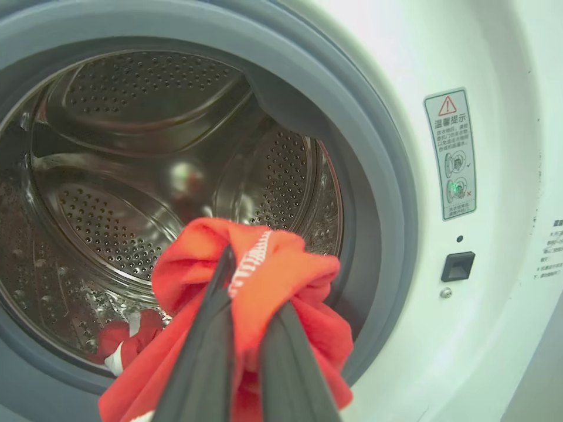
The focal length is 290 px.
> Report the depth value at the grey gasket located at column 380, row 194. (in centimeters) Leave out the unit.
17.8
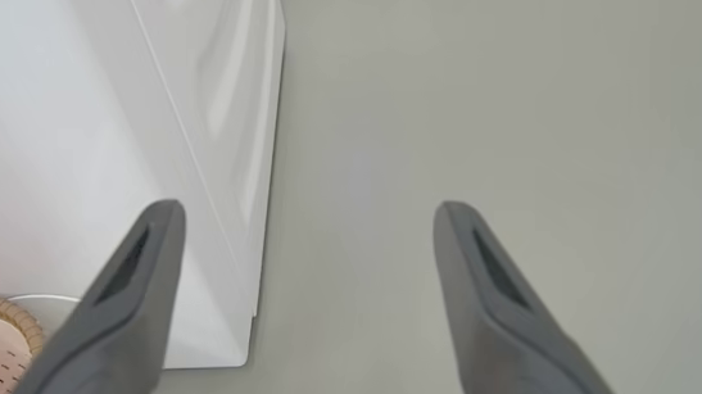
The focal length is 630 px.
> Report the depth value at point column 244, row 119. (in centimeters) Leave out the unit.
49.3
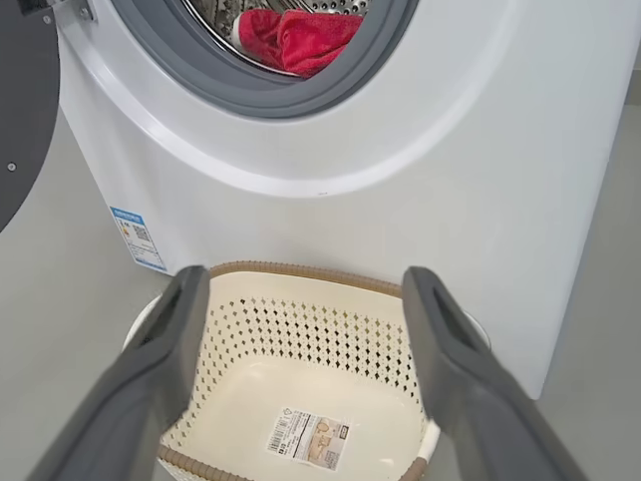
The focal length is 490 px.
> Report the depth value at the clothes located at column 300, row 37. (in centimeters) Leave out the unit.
48.5
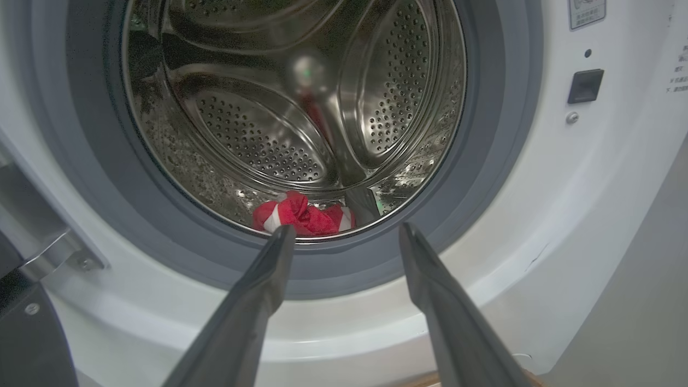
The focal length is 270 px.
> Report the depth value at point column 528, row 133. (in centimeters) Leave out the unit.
19.6
